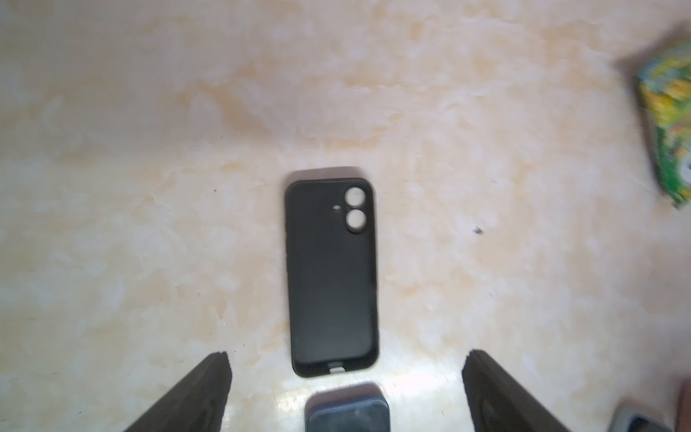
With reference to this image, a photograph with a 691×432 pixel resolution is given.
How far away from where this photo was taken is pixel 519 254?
27.2 cm

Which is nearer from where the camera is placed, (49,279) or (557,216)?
(49,279)

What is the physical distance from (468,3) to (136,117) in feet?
1.01

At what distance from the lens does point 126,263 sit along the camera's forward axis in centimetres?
20.1

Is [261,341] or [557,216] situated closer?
[261,341]

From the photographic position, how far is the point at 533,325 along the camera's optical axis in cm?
27.4

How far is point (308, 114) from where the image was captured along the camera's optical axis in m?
0.23

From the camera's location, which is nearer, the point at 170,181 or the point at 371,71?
the point at 170,181

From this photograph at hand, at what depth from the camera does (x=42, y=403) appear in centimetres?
19.0

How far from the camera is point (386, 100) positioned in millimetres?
244

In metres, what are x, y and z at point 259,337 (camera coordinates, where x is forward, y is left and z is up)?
(0.221, 0.070, -0.093)

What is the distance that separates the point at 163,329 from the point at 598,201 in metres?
0.43

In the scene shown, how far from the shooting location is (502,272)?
267mm

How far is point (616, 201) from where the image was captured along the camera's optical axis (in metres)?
0.30

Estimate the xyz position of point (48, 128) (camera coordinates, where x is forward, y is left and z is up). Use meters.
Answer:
(0.191, 0.211, 0.057)

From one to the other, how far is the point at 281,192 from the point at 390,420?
0.21m

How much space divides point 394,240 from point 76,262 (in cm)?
24.4

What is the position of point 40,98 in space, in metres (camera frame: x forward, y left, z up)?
(0.190, 0.216, 0.077)

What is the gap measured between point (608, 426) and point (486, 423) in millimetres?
354

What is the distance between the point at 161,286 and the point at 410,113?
9.69 inches

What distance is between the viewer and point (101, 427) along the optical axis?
197 mm
